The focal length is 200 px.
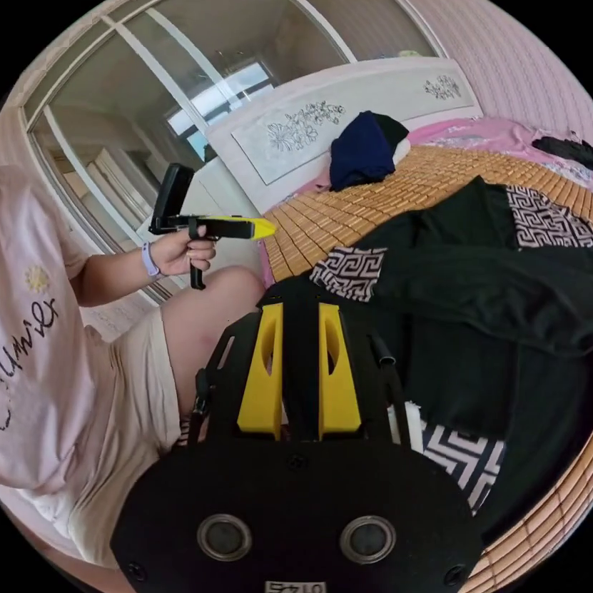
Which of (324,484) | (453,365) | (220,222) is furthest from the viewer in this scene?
(220,222)

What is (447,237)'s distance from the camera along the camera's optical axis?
260 millimetres

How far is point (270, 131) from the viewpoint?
774mm

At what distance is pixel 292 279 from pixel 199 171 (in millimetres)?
931

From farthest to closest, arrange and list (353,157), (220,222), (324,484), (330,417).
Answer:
(353,157), (220,222), (330,417), (324,484)

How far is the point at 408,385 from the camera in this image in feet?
0.561

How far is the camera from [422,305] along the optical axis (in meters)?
0.219

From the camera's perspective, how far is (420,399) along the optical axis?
156 millimetres

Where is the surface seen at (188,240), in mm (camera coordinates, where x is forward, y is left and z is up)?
(260, 157, 82)

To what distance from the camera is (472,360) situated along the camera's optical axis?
0.148 metres

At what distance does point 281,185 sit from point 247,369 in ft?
3.456

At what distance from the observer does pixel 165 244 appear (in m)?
0.260

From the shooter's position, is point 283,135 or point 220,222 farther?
point 283,135

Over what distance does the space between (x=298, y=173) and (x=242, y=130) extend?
357 millimetres

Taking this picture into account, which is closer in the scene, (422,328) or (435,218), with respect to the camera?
(422,328)

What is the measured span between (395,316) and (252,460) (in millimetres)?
234

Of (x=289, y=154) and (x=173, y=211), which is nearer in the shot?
(x=173, y=211)

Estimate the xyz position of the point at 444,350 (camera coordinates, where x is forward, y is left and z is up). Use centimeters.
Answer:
(17.2, -15.8, -5.5)

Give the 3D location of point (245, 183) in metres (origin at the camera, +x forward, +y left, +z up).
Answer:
(0.894, 0.253, 0.566)

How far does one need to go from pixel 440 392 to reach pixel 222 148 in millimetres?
1129

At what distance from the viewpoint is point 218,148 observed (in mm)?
763

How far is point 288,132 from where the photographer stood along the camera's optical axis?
791 mm

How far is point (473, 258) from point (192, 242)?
0.404 meters
